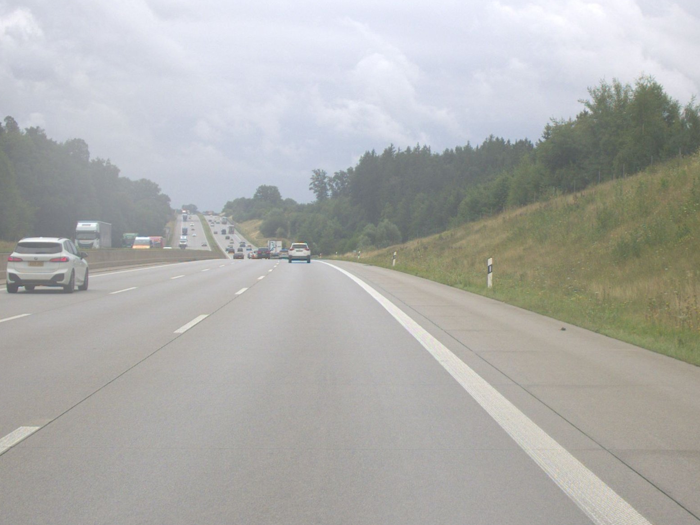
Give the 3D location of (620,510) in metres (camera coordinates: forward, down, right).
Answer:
(8.72, 1.39, 1.53)

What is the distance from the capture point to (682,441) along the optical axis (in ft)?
38.4

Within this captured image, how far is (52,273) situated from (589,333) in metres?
18.8

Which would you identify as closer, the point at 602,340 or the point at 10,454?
the point at 10,454

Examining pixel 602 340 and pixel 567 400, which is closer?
pixel 567 400

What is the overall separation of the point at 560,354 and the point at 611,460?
9.92m

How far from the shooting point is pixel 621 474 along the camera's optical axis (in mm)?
10031

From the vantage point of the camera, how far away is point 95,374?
16887mm

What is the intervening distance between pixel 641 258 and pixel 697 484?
137 ft

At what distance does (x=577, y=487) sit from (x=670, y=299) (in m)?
29.3

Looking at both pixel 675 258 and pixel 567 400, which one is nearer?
pixel 567 400

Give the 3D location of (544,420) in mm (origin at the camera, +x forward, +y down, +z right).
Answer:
(13086, 1332, 1649)

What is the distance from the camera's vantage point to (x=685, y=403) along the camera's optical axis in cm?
1456

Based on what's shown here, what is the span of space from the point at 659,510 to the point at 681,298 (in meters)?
29.4

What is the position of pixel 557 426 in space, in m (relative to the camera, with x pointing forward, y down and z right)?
(12.62, 1.33, 1.69)

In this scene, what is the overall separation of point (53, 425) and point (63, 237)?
1145 inches

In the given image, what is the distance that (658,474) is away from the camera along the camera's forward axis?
33.0 feet

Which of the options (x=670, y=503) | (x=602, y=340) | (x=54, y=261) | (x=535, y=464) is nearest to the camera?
(x=670, y=503)

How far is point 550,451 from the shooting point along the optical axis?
1107cm

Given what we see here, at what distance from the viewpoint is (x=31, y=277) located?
39.8m

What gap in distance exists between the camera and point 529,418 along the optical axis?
43.1ft

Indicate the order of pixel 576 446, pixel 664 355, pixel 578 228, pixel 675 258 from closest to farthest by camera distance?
pixel 576 446 → pixel 664 355 → pixel 675 258 → pixel 578 228

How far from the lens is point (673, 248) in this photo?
50.4m
